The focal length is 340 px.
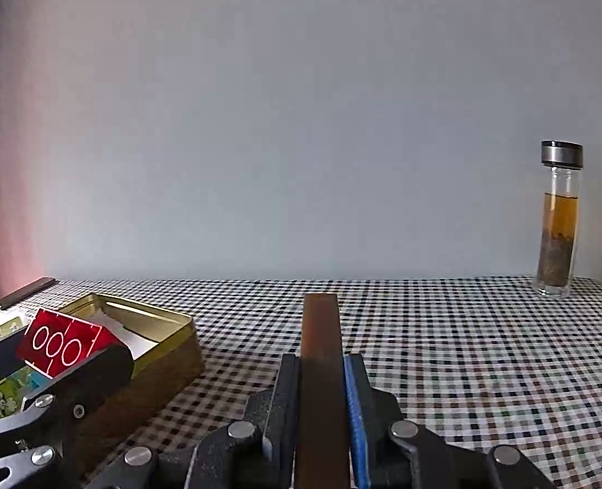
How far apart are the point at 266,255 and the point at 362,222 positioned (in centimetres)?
15.8

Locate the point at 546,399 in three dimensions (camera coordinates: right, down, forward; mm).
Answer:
(199, 121, 198)

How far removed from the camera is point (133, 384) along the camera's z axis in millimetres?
216

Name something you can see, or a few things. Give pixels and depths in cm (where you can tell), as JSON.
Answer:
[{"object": "tin", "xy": [160, 332]}, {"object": "glass tea bottle", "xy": [558, 220]}, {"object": "thin brown wooden bar", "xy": [320, 354], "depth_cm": 11.9}]

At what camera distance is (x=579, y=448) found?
0.458 ft

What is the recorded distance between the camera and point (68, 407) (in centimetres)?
8.4

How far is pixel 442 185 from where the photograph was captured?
445 mm

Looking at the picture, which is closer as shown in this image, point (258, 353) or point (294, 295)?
point (258, 353)

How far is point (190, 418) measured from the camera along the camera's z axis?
0.750ft

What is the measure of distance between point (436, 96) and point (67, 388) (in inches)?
19.51

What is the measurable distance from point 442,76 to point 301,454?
1.585ft

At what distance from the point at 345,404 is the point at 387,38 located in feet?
1.569

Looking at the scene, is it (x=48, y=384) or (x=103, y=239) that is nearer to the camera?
(x=48, y=384)

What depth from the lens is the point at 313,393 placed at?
0.339 feet

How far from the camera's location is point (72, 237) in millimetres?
620

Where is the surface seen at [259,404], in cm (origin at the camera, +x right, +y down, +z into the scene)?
(-1.3, 4.7, 9.1)

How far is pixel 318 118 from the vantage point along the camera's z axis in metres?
0.460

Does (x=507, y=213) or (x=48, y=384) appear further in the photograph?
(x=507, y=213)
